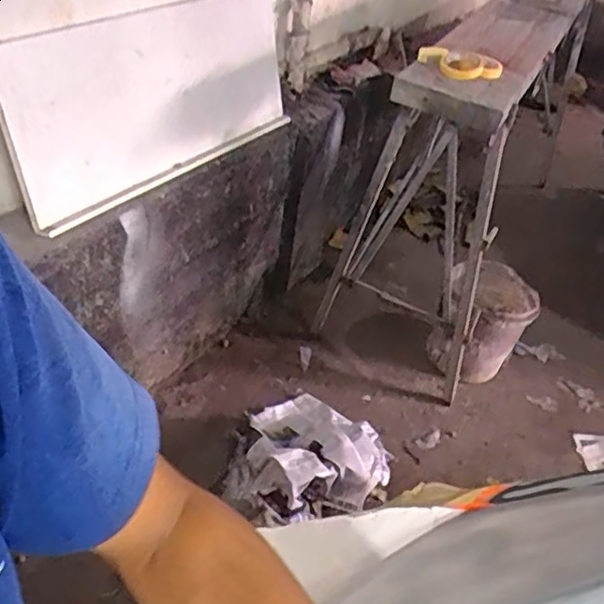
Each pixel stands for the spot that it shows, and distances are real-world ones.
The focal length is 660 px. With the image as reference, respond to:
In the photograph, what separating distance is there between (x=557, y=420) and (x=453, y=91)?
1.170 metres

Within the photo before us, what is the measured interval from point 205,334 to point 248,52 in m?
0.820

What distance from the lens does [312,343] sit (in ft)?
7.050

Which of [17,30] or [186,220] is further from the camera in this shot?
[186,220]

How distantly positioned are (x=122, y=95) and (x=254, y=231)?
664mm

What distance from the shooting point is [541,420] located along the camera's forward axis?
2.076m

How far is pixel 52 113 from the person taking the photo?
3.977 ft

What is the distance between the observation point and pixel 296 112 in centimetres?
196.1

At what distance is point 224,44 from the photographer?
161.1cm

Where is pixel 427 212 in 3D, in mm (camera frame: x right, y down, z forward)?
(535, -383, 2821)

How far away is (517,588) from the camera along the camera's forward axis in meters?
0.482

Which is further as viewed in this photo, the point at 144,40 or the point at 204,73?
the point at 204,73

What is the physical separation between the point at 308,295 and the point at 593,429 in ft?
3.269

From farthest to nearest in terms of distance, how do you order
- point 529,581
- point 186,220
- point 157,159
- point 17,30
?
point 186,220, point 157,159, point 17,30, point 529,581

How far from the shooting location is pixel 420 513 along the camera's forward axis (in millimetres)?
579

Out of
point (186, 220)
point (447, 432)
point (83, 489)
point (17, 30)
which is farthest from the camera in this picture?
point (447, 432)

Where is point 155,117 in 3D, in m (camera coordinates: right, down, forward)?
(-0.329, -0.415, 1.487)

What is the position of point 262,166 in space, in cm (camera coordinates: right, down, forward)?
(-11.4, -39.2, 191.1)

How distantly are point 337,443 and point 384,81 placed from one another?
50.83 inches

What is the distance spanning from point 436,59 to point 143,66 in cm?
65.7

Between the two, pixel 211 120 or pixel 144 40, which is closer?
pixel 144 40

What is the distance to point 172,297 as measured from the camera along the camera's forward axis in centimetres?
178.0

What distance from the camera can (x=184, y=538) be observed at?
38.2 cm
